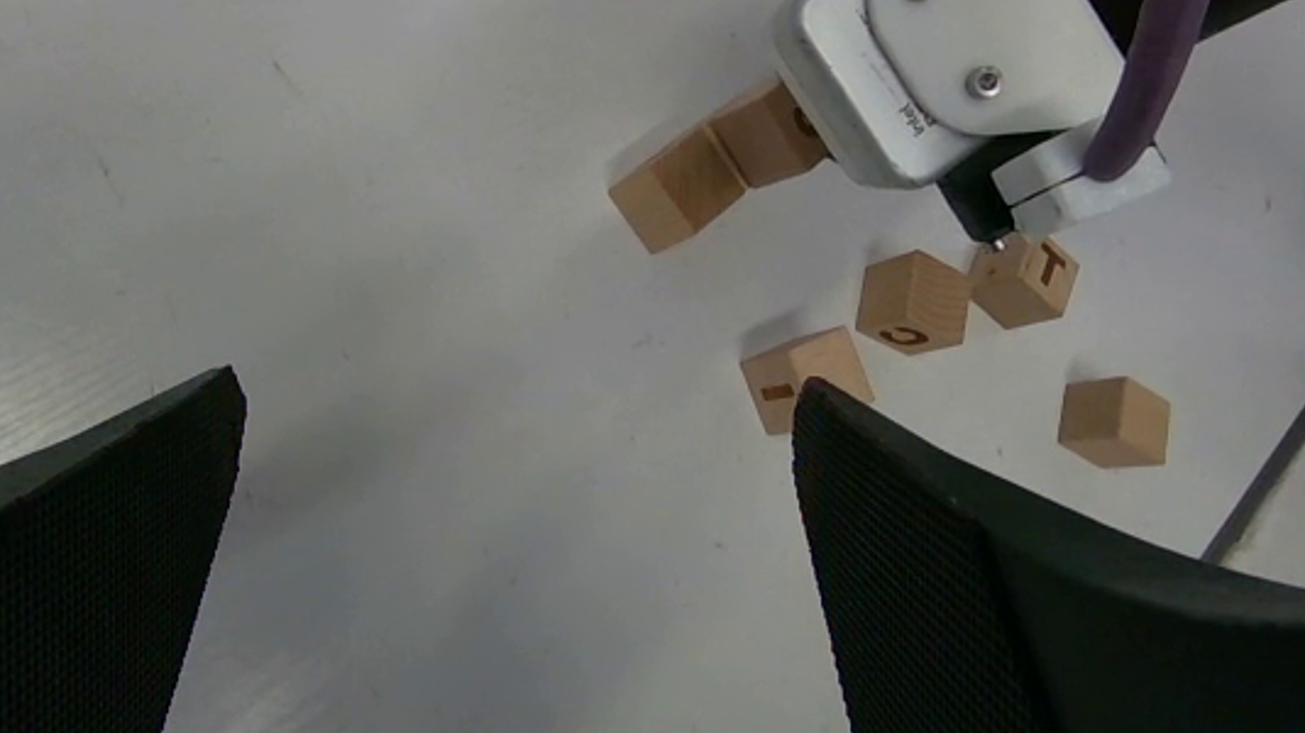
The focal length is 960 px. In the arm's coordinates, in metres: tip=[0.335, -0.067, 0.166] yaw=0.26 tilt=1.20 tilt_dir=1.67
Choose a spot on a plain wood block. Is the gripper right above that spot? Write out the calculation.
Plain wood block: at (1115, 426)
Spot straight below the gripper: (328, 470)
Gap right in the picture ~ 0.324 m
Gap up in the picture ~ 0.031 m
Picture right, in the arm's axes = (cos(yaw), sin(yaw)) = (cos(0.26), sin(0.26)) = (0.966, 0.257)
Picture up, in the arm's axes = (-sin(yaw), cos(yaw)) = (-0.257, 0.966)
Move = gap right * picture right + gap up * picture up = 0.324 * (0.966, 0.257) + 0.031 * (-0.257, 0.966) = (0.305, 0.113) m
Target = tip + move = (0.335, -0.067) + (0.305, 0.113) = (0.640, 0.046) m
Length of the move = sqrt(0.305**2 + 0.113**2) = 0.325 m
Lined up (within 0.02 m)? 0.325 >= 0.02, so no
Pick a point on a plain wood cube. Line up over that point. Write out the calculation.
Plain wood cube: at (912, 309)
Spot straight below the gripper: (328, 470)
Gap right in the picture ~ 0.213 m
Gap up in the picture ~ 0.069 m
Picture right, in the arm's axes = (cos(yaw), sin(yaw)) = (cos(0.26), sin(0.26)) = (0.966, 0.257)
Picture up, in the arm's axes = (-sin(yaw), cos(yaw)) = (-0.257, 0.966)
Move = gap right * picture right + gap up * picture up = 0.213 * (0.966, 0.257) + 0.069 * (-0.257, 0.966) = (0.188, 0.121) m
Target = tip + move = (0.335, -0.067) + (0.188, 0.121) = (0.523, 0.054) m
Length of the move = sqrt(0.188**2 + 0.121**2) = 0.224 m
Lined up to begin with (within 0.02 m)? 0.224 >= 0.02, so no
